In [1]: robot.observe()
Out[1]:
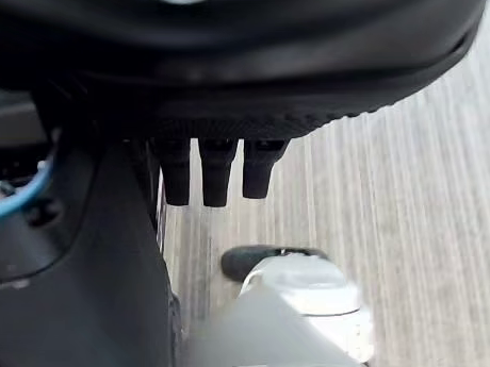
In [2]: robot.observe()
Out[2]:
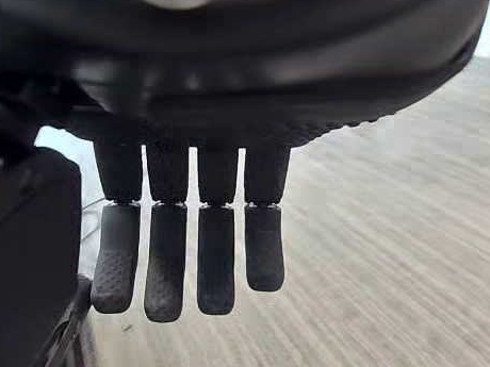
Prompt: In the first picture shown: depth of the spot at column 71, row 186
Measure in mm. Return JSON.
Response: {"value_mm": 62}

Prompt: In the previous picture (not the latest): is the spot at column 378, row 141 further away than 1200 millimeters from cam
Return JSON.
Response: {"value": false}

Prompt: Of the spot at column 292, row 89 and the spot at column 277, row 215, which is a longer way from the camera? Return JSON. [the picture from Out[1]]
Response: {"value": "spot at column 277, row 215"}

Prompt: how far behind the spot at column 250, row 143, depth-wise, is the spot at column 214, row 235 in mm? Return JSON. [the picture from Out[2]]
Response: {"value_mm": 28}

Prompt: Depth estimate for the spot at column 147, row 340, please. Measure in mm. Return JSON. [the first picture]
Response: {"value_mm": 109}

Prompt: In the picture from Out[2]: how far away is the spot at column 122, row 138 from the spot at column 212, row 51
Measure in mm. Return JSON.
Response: {"value_mm": 50}

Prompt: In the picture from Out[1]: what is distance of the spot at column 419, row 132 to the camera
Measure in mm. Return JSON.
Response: {"value_mm": 638}

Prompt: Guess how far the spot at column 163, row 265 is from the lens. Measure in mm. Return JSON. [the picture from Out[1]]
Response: {"value_mm": 116}

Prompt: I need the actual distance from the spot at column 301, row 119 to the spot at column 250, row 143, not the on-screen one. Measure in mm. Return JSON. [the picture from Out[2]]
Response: {"value_mm": 41}

